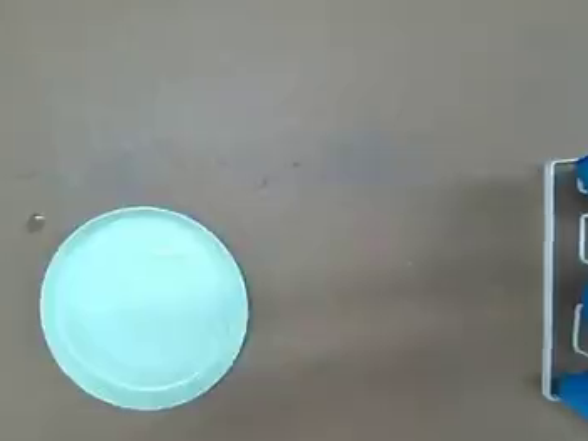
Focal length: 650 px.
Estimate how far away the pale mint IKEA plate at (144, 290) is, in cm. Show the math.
True size ≈ 18.3 cm
Edge pixels: (41, 308), (247, 308)
Size in pixels = 247 - 41 = 206 px
Depth = focal length · true size / size in pixels = 650 · 18.3 / 206 = 57.7 cm
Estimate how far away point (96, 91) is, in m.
0.56
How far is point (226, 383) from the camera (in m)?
0.61
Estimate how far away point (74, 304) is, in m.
0.59
